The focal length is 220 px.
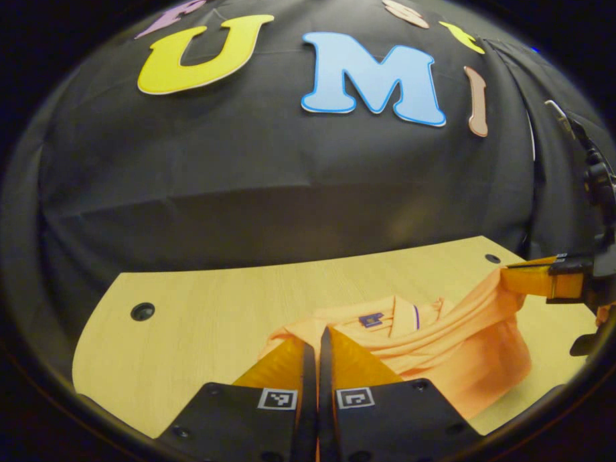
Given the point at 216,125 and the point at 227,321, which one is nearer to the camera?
the point at 227,321

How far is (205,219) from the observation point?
0.416 meters

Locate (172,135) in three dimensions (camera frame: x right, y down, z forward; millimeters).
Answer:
(-286, -227, 341)

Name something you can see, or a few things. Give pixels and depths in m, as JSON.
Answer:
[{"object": "tabletop", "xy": [203, 338], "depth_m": 0.246}]

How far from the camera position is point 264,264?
479 mm

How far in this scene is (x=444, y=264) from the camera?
0.433m

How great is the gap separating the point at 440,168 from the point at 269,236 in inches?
19.02

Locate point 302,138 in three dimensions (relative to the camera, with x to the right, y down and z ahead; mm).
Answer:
(-13, -210, 395)

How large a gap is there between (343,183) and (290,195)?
116mm

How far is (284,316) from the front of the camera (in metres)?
0.305

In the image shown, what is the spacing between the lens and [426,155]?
1.477 ft

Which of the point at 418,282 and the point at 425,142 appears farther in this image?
the point at 425,142

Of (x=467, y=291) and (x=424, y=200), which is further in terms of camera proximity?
(x=424, y=200)

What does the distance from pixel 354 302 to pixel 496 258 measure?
486mm

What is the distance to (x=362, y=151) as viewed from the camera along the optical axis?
42.3 cm

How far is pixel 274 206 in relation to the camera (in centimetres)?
43.4

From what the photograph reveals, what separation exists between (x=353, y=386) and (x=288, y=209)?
396 mm

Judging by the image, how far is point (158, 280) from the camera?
365 millimetres
